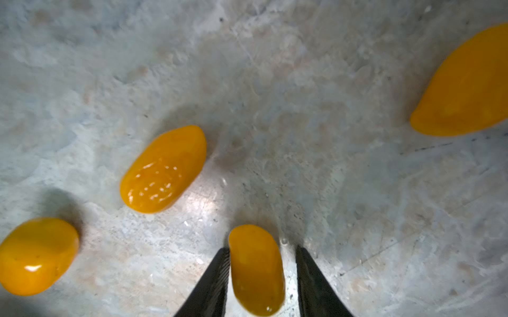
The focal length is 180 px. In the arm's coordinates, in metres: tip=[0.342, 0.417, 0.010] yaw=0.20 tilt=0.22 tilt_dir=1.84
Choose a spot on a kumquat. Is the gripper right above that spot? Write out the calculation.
Kumquat: at (256, 270)
Where the gripper would land: (259, 258)
Error right in the picture ≈ -0.001 m
Error up in the picture ≈ 0.009 m (as if seen from straight overhead; perspective puts the point's pixel below the landing spot)
Picture right, in the arm's axes = (cos(yaw), sin(yaw)) = (cos(0.20), sin(0.20)) = (0.980, 0.199)
Picture up, in the arm's axes = (-sin(yaw), cos(yaw)) = (-0.199, 0.980)
Move = error right × picture right + error up × picture up = -0.001 × (0.980, 0.199) + 0.009 × (-0.199, 0.980) = (-0.003, 0.009) m
New position = tip + move = (0.342, 0.417) + (-0.003, 0.009) = (0.339, 0.426) m
Distance to move = √((-0.003)² + 0.009²) = 0.009 m
Lined up (within 0.02 m)? 0.009 < 0.02, so yes
